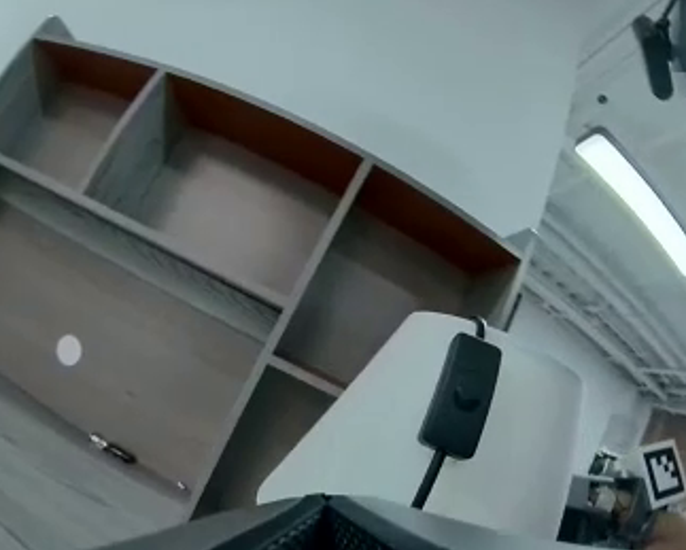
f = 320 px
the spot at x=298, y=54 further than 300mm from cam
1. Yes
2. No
1. Yes
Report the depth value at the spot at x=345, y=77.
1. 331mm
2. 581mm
2. 581mm
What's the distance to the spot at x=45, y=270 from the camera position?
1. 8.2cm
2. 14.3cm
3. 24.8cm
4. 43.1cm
4. 43.1cm
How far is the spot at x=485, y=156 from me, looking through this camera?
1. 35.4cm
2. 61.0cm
2. 61.0cm
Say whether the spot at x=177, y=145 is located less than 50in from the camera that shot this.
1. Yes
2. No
1. Yes
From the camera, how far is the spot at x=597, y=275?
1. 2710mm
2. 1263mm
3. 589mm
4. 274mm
1. 2710mm
